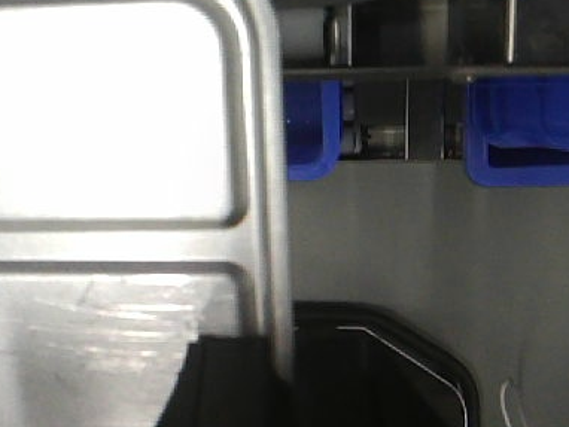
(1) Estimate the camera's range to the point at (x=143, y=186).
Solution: 12.7cm
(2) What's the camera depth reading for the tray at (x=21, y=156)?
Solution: 12.8cm
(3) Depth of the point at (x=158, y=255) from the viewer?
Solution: 12.9cm
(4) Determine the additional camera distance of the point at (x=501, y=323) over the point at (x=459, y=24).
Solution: 76.3cm
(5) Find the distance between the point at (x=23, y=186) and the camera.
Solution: 12.9cm
